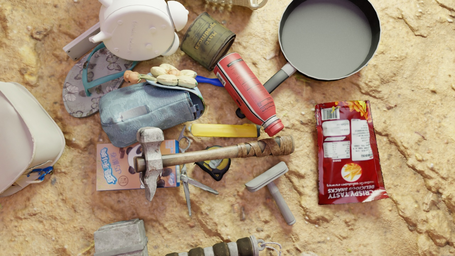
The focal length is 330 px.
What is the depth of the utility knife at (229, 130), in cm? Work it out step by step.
Edge pixels: (189, 130), (259, 130)
Real span across the line of sight ≈ 14.0 cm
Apparent span = 259 - 189 = 70 px
Depth = focal length · real span / apparent span = 330 · 14.0 / 70 = 66.0 cm
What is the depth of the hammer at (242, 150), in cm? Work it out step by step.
Edge pixels: (145, 187), (292, 137)
Real span across the line of sight ≈ 28.6 cm
Apparent span = √((292 - 145)² + (187 - 137)²) = 155 px
Depth = focal length · real span / apparent span = 330 · 28.6 / 155 = 60.9 cm
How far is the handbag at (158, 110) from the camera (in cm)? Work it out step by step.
Edge pixels: (101, 126), (198, 88)
Real span across the line of sight ≈ 19.0 cm
Apparent span = √((198 - 101)² + (126 - 88)²) = 104 px
Depth = focal length · real span / apparent span = 330 · 19.0 / 104 = 60.3 cm
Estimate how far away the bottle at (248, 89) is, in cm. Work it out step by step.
Edge pixels: (221, 58), (277, 133)
Real span across the line of sight ≈ 18.1 cm
Apparent span = √((277 - 221)² + (133 - 58)²) = 94 px
Depth = focal length · real span / apparent span = 330 · 18.1 / 94 = 63.5 cm
